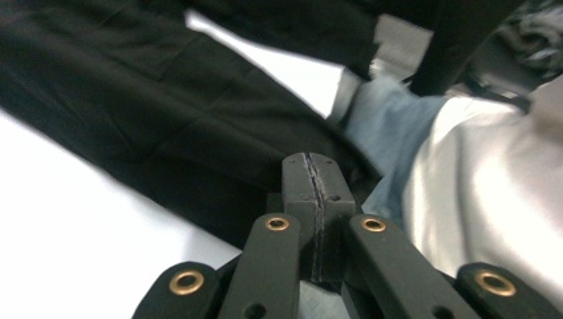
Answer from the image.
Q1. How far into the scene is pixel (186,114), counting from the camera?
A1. Pixel (186,114) appears at a camera distance of 18.1 cm.

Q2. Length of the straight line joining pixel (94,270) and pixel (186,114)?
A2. The segment joining pixel (94,270) and pixel (186,114) has a length of 9.7 cm.

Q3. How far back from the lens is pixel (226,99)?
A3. The distance between the camera and pixel (226,99) comes out to 19.3 cm.

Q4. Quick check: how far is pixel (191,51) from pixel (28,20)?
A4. Pixel (191,51) and pixel (28,20) are 10.8 cm apart.

